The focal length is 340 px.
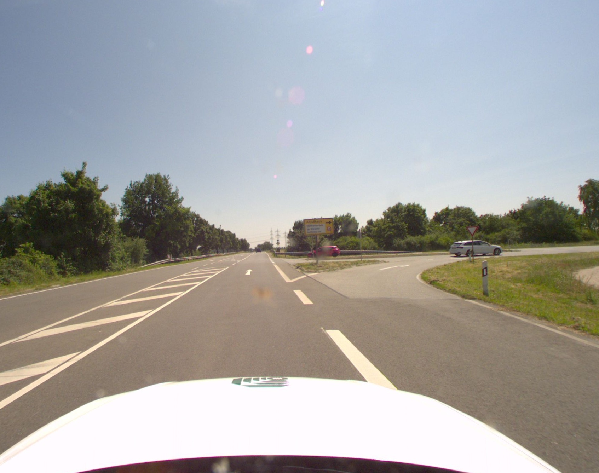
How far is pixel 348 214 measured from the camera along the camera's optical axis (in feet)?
259

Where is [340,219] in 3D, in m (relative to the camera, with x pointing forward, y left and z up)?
(78.71, -8.42, 3.74)

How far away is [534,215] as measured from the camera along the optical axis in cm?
6956

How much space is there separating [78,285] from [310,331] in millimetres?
13816

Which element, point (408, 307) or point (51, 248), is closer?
point (408, 307)

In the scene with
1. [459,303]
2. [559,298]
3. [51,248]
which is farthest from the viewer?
[51,248]

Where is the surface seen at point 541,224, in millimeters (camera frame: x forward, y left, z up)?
(69154, -43242, 1952)

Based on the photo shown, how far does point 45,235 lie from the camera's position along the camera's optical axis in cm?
2288

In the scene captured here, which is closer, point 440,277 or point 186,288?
point 186,288

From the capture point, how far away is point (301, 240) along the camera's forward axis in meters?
74.9

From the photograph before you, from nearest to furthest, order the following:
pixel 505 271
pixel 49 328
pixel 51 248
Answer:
pixel 49 328 → pixel 505 271 → pixel 51 248

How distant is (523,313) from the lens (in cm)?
801

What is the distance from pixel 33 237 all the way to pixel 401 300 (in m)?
25.4

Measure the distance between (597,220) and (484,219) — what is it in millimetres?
20641

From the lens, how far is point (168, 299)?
33.2ft

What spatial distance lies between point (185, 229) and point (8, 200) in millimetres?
22140

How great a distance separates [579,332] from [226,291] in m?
9.15

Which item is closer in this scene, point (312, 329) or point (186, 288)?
point (312, 329)

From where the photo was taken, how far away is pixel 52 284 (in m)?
16.2

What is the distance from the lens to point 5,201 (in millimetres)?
38632

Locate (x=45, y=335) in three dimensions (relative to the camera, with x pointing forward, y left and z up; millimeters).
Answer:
(5691, 4686, -1790)

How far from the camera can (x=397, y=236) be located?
7132 cm

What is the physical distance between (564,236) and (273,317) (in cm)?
7475
